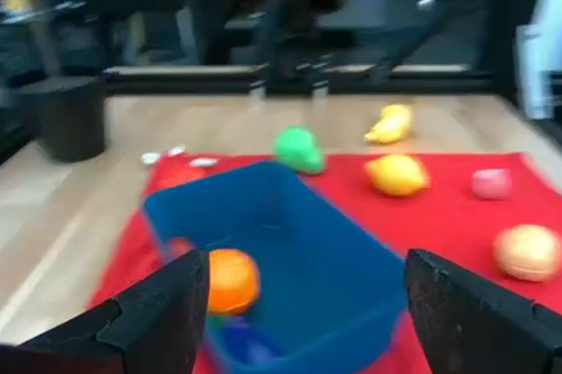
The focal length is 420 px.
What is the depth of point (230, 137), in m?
0.57
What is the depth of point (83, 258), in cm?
36.2
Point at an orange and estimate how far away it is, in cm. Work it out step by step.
Location: (234, 271)
Edges: (233, 249), (233, 313)
Apparent size = 313 - 249 = 64 px
Real size ~ 4.6 cm
Distance = focal length * real size / apparent size = 420 * 4.6 / 64 = 30.2 cm
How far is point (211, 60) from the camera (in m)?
1.01
